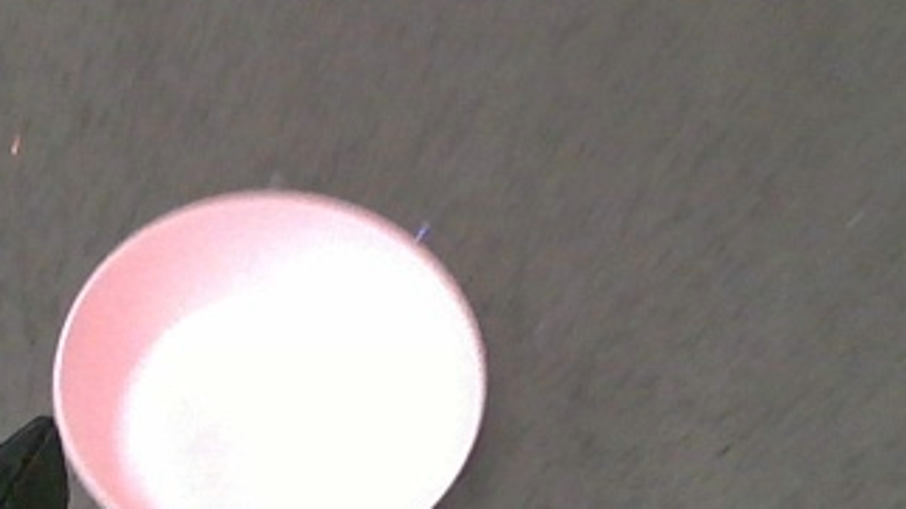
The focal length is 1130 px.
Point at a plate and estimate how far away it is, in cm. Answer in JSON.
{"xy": [271, 364], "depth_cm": 37.4}
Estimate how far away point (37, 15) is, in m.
0.464
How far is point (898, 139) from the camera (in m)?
0.493
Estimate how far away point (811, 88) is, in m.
0.507
